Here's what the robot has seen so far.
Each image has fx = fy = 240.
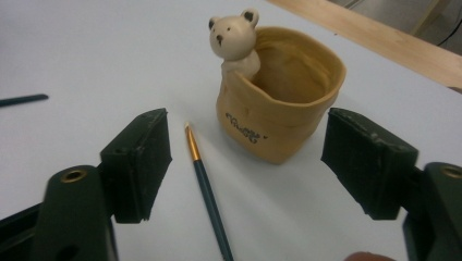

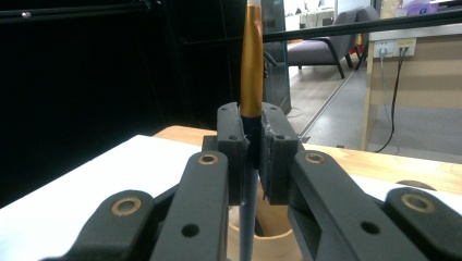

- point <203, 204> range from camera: 0.06 m
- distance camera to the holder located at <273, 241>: 0.17 m
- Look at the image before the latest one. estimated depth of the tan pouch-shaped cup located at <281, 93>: 0.21 m
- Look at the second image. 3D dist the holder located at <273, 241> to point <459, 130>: 2.03 m
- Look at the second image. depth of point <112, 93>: 1.19 m
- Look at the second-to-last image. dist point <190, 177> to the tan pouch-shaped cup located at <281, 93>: 0.11 m
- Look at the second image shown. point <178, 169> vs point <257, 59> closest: point <257, 59>
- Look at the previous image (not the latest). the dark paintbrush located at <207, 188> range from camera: 0.18 m
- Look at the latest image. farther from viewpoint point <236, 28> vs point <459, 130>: point <459, 130>
